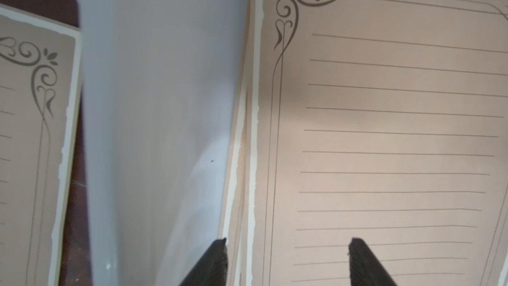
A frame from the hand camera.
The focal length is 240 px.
how far is the tan stationery paper seen at column 15, row 53 away from the gripper tips
A rough figure will do.
6 inches
